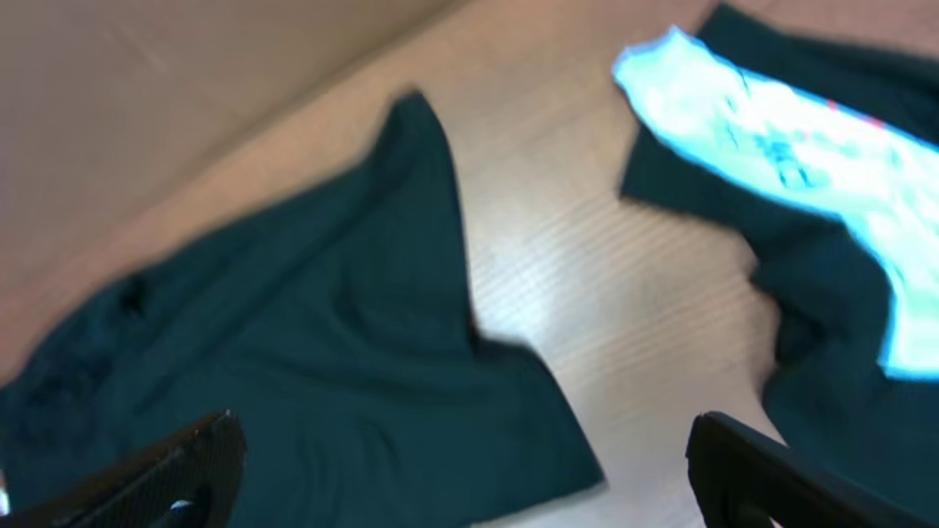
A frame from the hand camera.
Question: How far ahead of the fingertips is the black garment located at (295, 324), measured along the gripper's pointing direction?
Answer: Estimated 35.2 centimeters.

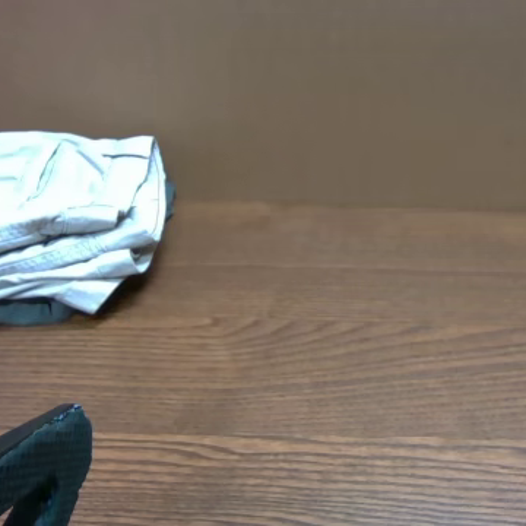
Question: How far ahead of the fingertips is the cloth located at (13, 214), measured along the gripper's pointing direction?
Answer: Estimated 29.3 centimeters.

